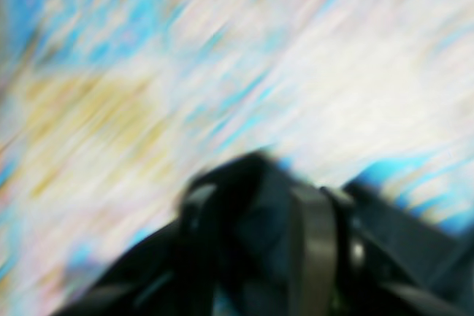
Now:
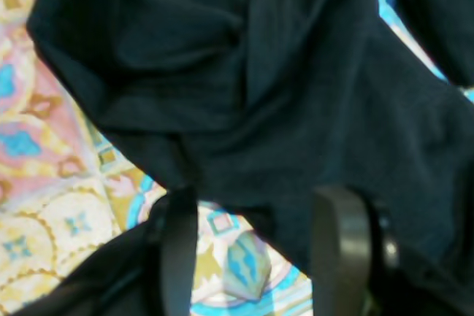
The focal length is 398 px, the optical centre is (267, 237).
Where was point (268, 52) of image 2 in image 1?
hidden
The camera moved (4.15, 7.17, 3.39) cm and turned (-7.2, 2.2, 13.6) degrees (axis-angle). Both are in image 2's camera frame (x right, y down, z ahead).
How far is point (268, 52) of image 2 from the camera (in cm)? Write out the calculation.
Same point in image 1: hidden, so can't triangulate
Depth ≈ 20.8 cm
